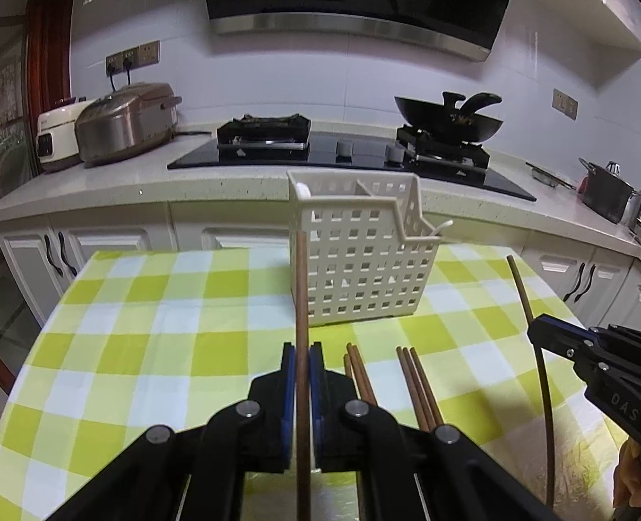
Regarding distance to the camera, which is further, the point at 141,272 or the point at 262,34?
the point at 262,34

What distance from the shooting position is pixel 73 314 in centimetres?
28.0

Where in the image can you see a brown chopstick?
(301, 290)

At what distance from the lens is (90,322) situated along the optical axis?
0.274m

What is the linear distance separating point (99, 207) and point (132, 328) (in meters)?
0.360

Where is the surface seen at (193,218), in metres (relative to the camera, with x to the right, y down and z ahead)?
(-0.234, -0.082, 0.502)

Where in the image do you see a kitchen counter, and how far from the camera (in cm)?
(115, 181), 45.8 cm

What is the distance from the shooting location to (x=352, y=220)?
24.5 cm

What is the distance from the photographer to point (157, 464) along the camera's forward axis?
0.165 feet

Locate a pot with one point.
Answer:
(607,195)

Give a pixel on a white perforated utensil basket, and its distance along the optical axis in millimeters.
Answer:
(361,263), 272 millimeters

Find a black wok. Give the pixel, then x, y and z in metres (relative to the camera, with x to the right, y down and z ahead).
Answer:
(450, 120), at (0.300, -0.324, 0.566)

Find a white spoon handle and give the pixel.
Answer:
[442,226]

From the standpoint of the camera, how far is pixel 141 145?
646 mm

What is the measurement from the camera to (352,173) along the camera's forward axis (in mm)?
303

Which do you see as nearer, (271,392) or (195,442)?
(195,442)

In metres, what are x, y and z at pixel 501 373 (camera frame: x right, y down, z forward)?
(0.204, 0.120, 0.261)

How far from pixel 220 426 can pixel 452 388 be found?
0.825 ft

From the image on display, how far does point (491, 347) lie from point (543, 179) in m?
0.877

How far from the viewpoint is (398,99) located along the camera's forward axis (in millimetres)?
656

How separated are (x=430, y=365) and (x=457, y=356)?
0.127ft

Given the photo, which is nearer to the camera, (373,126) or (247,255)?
(247,255)

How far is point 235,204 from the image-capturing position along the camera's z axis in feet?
1.584
